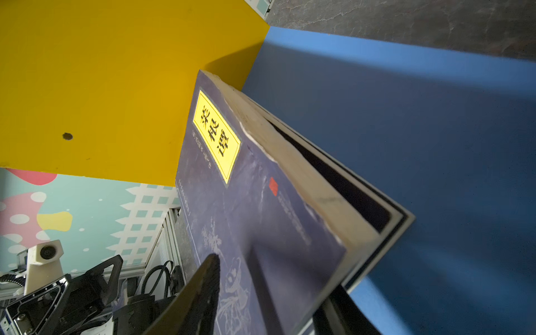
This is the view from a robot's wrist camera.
The remaining forward travel before the fingers are even with the yellow label is 5 cm.
In the wrist camera view, aligning the jaws with the yellow label takes a move of 3 cm to the left and 4 cm up.
